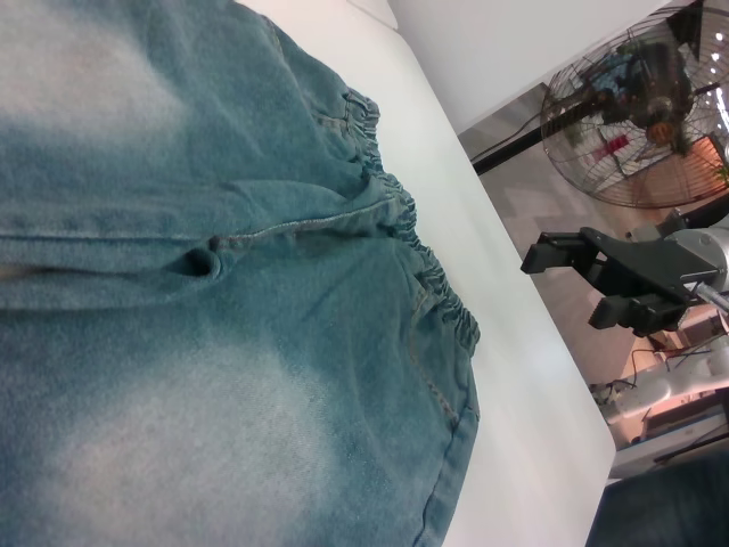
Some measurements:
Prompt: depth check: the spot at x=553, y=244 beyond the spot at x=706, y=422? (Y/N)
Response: N

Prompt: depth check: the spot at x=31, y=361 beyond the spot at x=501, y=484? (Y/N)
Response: N

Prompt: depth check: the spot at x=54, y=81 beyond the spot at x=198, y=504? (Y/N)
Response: Y

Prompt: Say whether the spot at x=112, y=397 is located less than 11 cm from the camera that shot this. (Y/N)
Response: N

